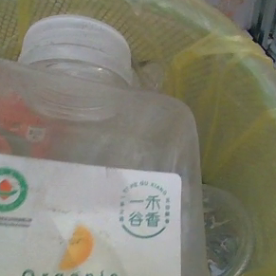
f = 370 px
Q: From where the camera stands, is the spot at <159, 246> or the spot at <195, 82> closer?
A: spot at <159, 246>
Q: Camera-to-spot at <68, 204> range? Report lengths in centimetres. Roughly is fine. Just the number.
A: 12
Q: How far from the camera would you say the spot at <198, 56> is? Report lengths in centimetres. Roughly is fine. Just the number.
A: 17
